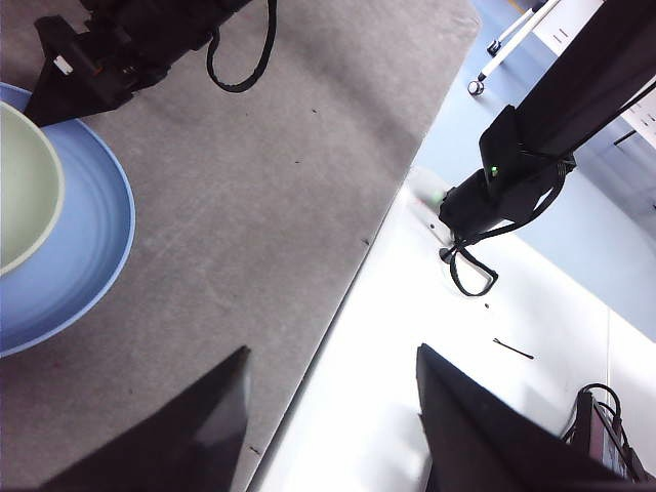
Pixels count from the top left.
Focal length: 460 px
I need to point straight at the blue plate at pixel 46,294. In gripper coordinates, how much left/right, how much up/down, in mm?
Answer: You'd move 187 mm left and 63 mm down.
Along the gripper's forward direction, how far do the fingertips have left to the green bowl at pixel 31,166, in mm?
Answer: 196 mm or so.
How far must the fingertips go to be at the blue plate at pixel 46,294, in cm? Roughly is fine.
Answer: The gap is 26 cm.
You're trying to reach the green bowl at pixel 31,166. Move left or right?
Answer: Going by the photo, left.
